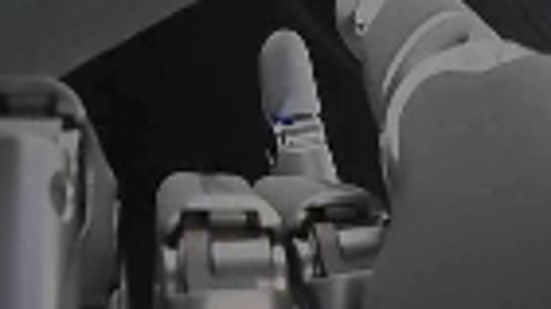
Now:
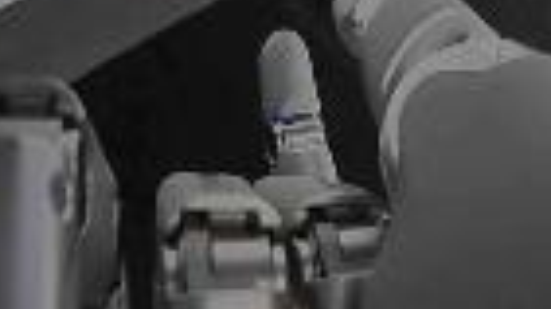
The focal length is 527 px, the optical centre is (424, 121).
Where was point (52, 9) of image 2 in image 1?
[42, 3]
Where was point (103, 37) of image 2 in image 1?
[94, 31]
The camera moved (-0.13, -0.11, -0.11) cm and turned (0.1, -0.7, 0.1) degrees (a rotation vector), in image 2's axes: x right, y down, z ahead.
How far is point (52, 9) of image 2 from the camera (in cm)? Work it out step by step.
Same point in image 1: (42, 3)
Lens distortion: too large to triangulate
Depth: about 19.4 cm
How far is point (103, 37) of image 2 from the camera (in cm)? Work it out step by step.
Same point in image 1: (94, 31)
Lens distortion: too large to triangulate
Depth: about 25.9 cm
